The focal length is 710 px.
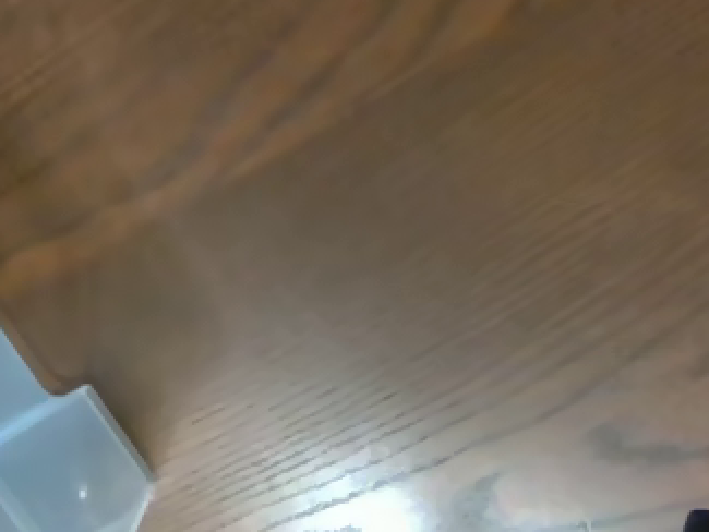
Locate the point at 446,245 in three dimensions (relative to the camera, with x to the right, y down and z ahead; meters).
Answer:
(0.040, -0.009, 0.318)

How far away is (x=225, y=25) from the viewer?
1.011ft

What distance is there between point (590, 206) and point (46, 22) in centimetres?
25.1

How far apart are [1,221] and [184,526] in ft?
0.57

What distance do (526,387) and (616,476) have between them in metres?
0.06

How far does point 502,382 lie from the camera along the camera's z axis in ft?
1.07

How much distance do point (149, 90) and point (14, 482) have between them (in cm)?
17.4

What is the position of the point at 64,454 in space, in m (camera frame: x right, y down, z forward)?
(-0.127, 0.083, 0.301)

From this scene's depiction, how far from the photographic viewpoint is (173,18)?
309 mm

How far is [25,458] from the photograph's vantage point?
276mm

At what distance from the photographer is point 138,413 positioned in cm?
33.9

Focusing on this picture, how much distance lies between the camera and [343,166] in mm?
315

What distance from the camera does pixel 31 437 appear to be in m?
0.29

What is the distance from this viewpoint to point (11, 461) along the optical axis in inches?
10.47

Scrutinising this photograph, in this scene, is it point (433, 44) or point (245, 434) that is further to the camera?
point (245, 434)

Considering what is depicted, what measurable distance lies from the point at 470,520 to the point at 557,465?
1.95 inches

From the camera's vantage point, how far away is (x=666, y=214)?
311 mm

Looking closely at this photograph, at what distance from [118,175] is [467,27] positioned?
0.545 feet

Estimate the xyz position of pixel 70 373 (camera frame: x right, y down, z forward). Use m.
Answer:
(-0.139, 0.053, 0.338)

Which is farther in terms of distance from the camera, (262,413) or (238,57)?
(262,413)
